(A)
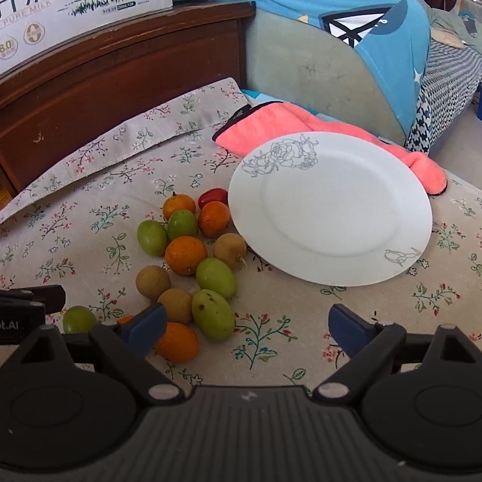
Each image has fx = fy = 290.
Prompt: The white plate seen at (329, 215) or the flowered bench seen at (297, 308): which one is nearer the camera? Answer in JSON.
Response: {"answer": "flowered bench"}

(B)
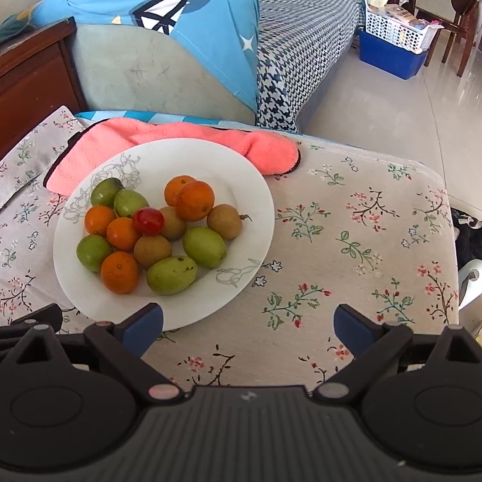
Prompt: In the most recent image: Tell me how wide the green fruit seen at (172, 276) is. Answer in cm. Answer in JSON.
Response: {"answer_cm": 2.6}

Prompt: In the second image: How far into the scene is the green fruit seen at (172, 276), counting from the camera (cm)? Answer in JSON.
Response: {"answer_cm": 19.4}

